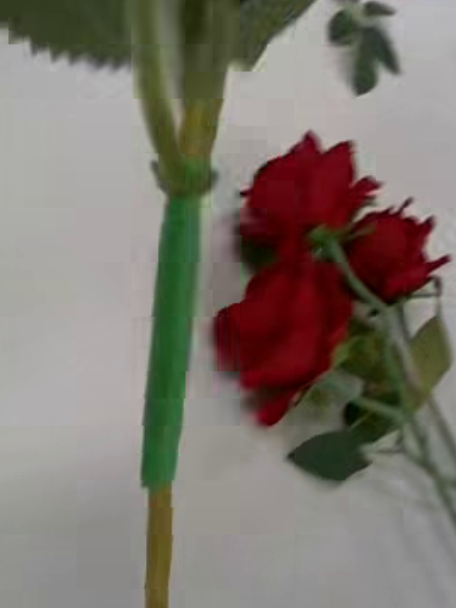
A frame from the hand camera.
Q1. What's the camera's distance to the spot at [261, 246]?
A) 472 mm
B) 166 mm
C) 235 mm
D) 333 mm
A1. A)

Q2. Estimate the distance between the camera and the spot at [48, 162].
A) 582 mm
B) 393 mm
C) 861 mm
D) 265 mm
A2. B)

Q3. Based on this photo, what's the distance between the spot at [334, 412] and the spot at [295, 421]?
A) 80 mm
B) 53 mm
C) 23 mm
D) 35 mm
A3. D)

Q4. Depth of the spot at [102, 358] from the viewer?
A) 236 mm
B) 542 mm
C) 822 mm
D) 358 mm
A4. D)

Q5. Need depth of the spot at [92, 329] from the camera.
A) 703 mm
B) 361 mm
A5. B)

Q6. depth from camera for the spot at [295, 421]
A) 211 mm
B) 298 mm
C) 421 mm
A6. C)

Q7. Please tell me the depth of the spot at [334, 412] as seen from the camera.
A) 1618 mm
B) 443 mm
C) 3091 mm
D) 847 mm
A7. B)

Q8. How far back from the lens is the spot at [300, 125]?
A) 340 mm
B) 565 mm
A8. B)

